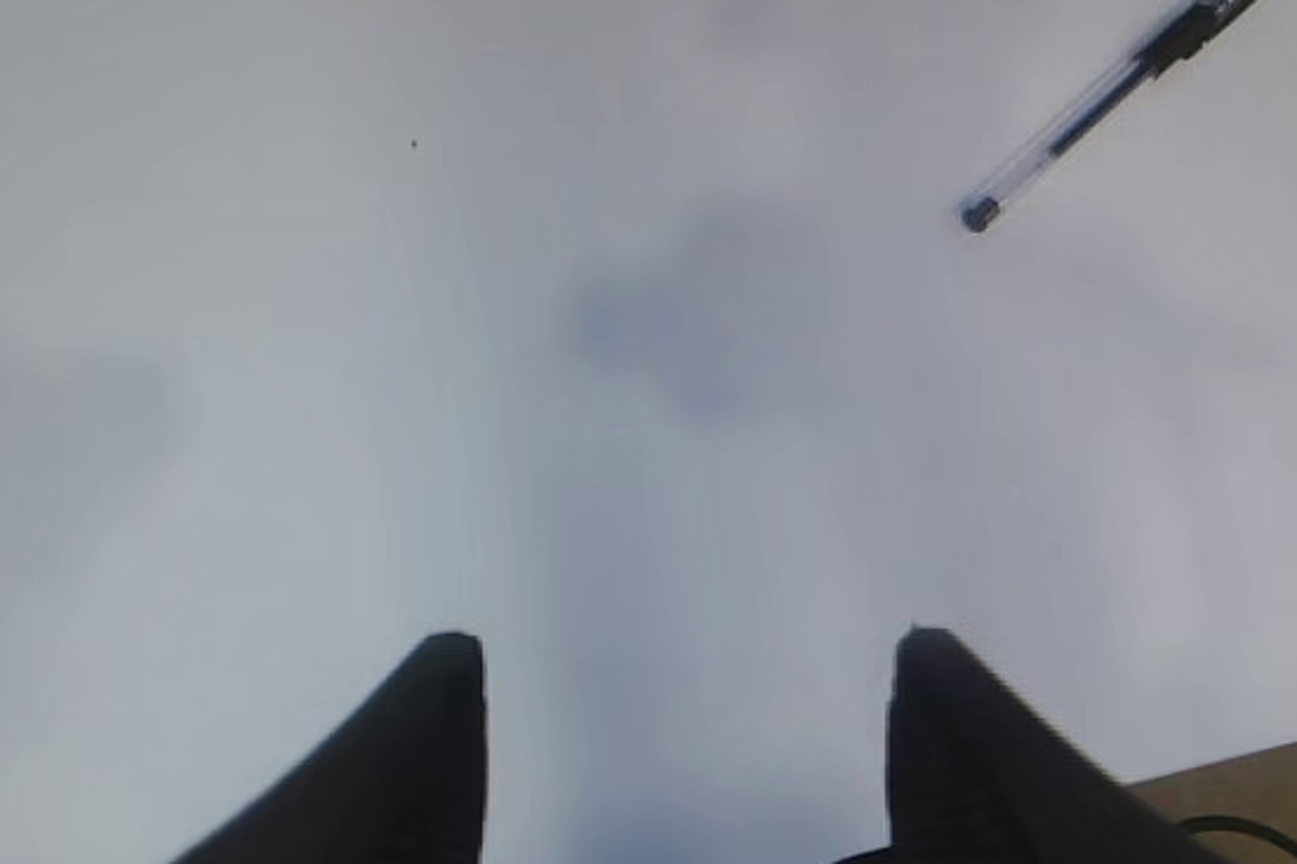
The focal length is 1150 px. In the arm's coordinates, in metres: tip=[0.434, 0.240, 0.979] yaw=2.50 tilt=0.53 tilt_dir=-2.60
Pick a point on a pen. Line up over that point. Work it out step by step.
Pen: at (1123, 85)
Spot straight below the gripper: (515, 608)
Offset right in the picture ≈ 0.194 m
Offset up in the picture ≈ 0.170 m
Picture right, in the arm's axes = (cos(yaw), sin(yaw)) = (cos(2.50), sin(2.50)) = (-0.801, 0.598)
Picture up, in the arm's axes = (-sin(yaw), cos(yaw)) = (-0.598, -0.801)
Move = offset right × picture right + offset up × picture up = 0.194 × (-0.801, 0.598) + 0.170 × (-0.598, -0.801) = (-0.257, -0.020) m
New position = tip + move = (0.434, 0.240) + (-0.257, -0.020) = (0.177, 0.220) m
Length of the move = √((-0.257)² + (-0.020)²) = 0.258 m
Lined up before moving (within 0.02 m)? 0.258 ≥ 0.02, so no
